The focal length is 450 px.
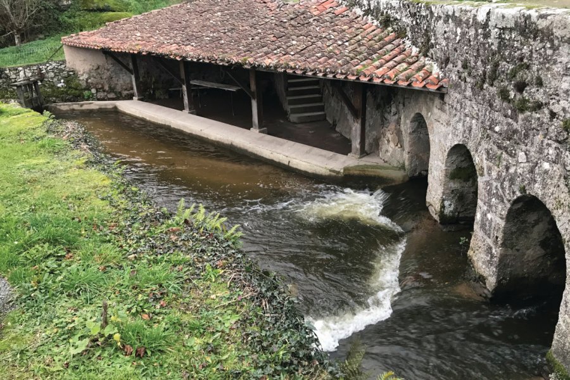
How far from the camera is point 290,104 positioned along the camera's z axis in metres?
15.8

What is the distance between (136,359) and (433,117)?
662 cm

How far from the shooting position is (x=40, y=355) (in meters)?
4.37

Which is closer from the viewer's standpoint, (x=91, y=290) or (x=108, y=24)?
(x=91, y=290)

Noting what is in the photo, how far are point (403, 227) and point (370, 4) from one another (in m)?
5.87

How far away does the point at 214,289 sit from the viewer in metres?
5.50

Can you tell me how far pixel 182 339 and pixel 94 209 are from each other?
11.8 ft

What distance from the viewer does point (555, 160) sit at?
16.7ft

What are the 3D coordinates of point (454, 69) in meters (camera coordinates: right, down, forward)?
(2.81, -2.00, 7.54)

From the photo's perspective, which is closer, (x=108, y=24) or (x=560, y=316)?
(x=560, y=316)

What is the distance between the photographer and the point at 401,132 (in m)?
10.2

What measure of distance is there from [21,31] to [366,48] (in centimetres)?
1984

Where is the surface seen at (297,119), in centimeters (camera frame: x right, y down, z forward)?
(41, -237, 1524)

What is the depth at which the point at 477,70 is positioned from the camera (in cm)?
673

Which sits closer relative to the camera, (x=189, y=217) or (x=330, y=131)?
(x=189, y=217)

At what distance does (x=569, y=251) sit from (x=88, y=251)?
577 cm

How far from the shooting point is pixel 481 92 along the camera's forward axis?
6680mm

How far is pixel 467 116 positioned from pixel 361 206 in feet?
11.0

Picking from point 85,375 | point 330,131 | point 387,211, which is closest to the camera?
point 85,375

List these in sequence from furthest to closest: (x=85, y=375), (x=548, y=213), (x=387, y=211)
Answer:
(x=387, y=211)
(x=548, y=213)
(x=85, y=375)

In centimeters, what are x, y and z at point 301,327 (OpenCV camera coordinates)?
(18, 156, 514)

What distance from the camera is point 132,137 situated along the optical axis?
1523 cm

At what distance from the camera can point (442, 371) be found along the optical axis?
552cm
